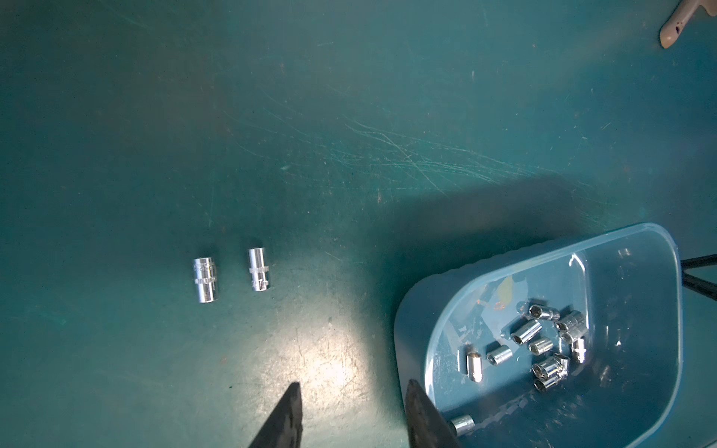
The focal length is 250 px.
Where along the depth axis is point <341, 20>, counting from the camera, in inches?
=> 6.7
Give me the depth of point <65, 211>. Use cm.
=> 13.3
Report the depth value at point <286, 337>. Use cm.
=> 17.2
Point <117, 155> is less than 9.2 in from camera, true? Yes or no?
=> Yes
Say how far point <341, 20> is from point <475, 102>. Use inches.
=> 4.8
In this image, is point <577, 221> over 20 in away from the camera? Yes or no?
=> No
